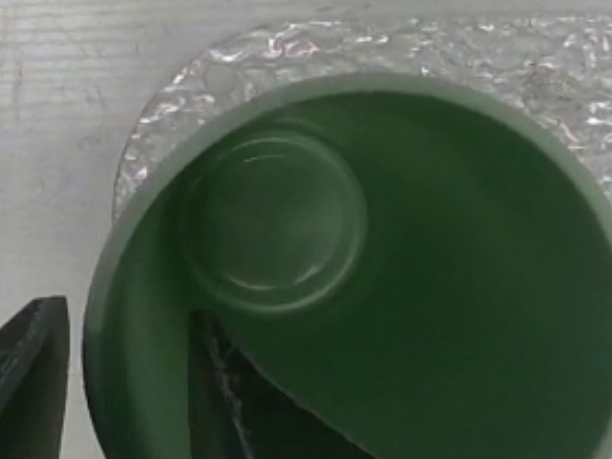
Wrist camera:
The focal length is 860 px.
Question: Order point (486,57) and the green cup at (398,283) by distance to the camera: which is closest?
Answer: The green cup at (398,283)

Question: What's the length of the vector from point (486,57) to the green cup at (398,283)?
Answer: 80 mm

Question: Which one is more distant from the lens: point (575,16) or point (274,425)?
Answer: Point (575,16)

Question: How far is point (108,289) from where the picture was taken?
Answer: 131 mm

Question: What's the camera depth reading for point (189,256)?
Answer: 256 mm

